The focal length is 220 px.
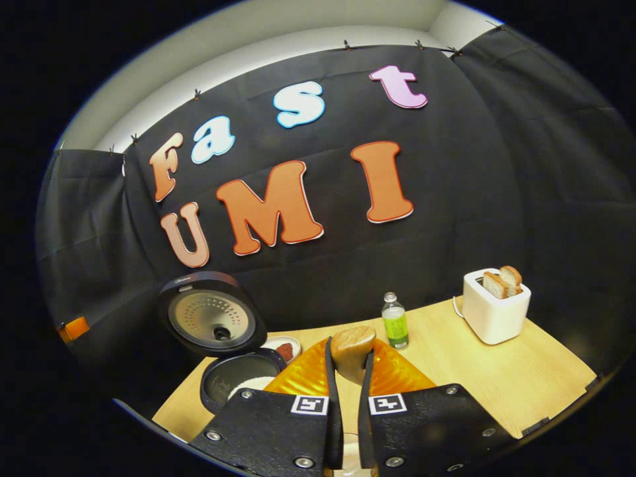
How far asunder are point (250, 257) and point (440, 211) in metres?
0.753

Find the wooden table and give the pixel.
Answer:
(516, 377)

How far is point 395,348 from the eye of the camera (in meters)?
0.511

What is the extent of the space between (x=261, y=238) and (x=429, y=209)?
2.078 ft

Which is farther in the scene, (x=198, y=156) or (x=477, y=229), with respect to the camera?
(x=198, y=156)

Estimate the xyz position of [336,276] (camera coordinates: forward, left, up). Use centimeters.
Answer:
(77.5, -6.9, -16.1)

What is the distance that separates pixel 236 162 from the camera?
75.4 centimetres

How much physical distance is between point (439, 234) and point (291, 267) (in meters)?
0.571

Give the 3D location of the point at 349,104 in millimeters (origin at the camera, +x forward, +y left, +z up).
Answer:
(639, -97, 571)

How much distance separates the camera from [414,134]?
622mm

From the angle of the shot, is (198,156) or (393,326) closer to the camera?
(393,326)

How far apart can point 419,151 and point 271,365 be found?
86.1 cm

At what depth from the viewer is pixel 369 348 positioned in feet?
0.354

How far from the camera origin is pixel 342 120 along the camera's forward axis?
0.658 metres

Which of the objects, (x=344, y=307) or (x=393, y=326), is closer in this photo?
(x=393, y=326)

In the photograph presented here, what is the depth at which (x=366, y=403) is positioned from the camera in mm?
60

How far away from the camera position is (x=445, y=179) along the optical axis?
63.3 centimetres

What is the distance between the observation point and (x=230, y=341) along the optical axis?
0.434 meters
